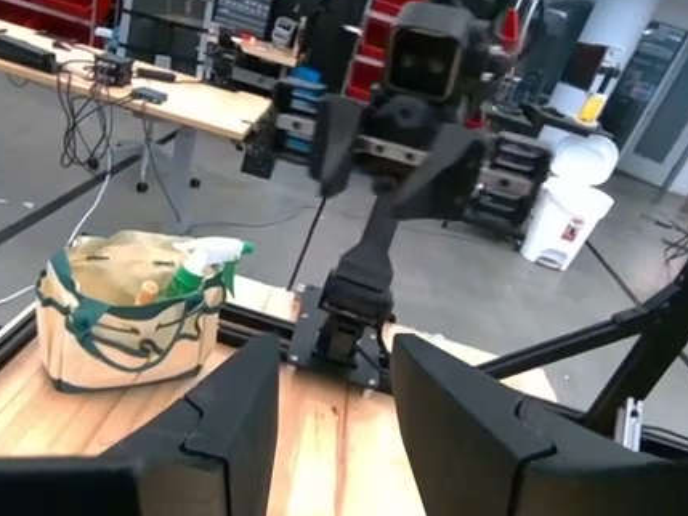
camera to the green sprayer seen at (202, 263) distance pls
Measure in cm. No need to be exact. 58
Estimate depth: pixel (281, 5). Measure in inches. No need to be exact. 164
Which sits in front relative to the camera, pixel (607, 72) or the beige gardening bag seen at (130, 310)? beige gardening bag seen at (130, 310)
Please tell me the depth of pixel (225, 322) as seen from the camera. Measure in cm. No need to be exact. 71
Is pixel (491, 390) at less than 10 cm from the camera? Yes.
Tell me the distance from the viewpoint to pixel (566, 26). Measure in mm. 4498
